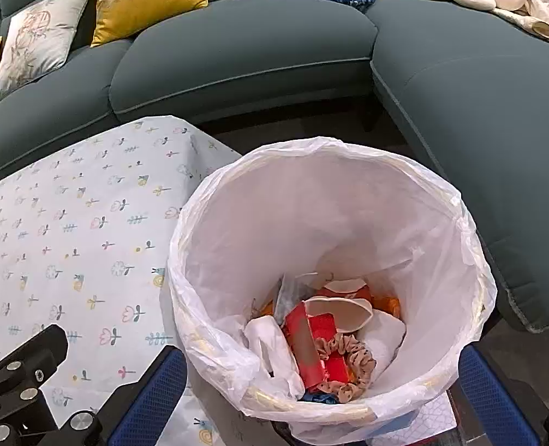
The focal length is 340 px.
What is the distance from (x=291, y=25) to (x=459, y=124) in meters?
0.511

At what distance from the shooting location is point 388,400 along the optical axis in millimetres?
171

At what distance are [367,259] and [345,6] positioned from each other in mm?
789

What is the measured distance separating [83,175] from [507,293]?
589 mm

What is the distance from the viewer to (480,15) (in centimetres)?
71.4

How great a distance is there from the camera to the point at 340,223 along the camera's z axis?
0.387m

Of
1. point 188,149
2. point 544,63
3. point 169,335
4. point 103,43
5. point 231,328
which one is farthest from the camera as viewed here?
point 103,43

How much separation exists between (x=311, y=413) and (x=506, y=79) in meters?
0.663

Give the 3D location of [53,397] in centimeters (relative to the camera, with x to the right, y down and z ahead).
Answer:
(-20.3, 14.3, 22.2)

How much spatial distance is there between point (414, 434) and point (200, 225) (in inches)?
14.93

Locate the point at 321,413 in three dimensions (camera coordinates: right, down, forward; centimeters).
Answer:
(2.5, 11.0, 17.2)

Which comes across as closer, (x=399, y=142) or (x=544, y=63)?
(x=544, y=63)

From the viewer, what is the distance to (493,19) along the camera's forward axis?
0.691 meters

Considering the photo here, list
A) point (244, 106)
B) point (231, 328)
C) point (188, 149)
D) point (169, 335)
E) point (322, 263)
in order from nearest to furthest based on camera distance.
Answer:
1. point (169, 335)
2. point (231, 328)
3. point (188, 149)
4. point (322, 263)
5. point (244, 106)

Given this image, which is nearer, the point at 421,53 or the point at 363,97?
the point at 421,53

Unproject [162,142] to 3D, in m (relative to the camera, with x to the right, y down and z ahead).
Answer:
(-0.145, -0.104, 0.410)

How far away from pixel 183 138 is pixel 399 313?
346 mm

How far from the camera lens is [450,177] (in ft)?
1.599

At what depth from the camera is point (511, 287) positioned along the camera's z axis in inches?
14.12

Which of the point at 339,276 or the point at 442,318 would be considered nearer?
the point at 442,318

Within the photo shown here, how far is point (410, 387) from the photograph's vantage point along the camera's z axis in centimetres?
17.5

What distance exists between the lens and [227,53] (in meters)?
0.746

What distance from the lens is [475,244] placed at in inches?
9.29
